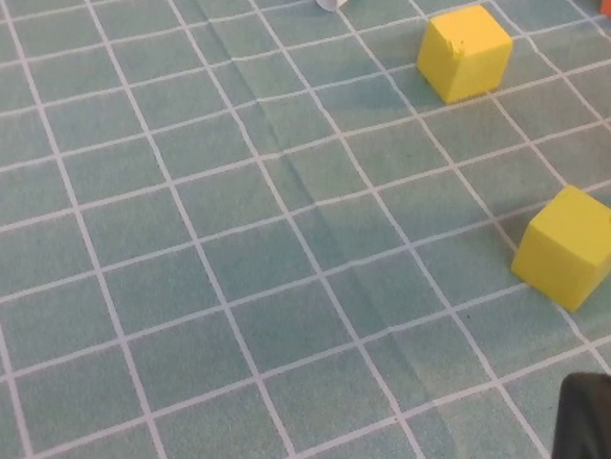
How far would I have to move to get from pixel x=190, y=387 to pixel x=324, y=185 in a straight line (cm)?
around 13.1 cm

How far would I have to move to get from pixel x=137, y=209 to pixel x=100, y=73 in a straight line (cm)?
around 10.4 cm

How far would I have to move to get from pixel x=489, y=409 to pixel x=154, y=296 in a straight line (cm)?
around 15.5 cm

